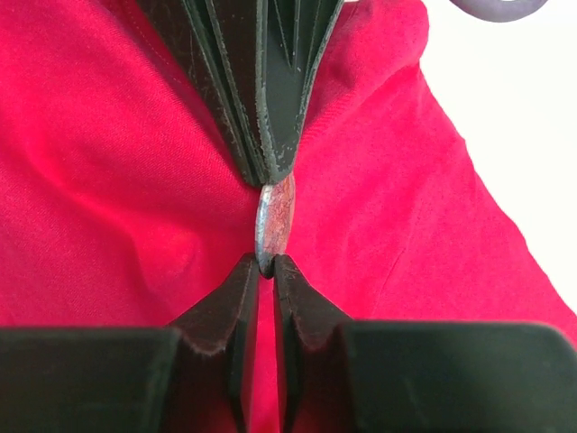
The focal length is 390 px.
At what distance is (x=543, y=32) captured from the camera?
0.925ft

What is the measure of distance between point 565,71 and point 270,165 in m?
0.281

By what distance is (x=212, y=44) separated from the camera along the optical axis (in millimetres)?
109

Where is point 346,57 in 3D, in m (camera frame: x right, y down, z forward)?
(0.030, -0.083, 0.204)

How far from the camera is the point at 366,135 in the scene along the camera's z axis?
0.725 ft

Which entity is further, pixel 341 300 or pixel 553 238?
pixel 553 238

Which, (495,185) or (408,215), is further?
(495,185)

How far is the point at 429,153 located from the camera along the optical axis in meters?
0.237

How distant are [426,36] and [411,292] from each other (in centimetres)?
14.8

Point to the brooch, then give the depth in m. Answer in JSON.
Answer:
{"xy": [274, 225], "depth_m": 0.138}

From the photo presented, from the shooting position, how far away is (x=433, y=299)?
9.27 inches

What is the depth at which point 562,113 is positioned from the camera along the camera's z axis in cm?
28.7

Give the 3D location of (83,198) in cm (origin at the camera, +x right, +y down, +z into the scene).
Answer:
(-8.4, -0.7, 15.6)

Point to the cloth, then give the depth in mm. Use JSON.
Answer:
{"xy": [74, 180], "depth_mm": 155}

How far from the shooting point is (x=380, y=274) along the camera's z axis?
0.729 feet

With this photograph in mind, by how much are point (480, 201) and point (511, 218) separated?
0.030m

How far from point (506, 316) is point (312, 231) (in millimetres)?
148

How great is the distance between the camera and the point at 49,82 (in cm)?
14.9
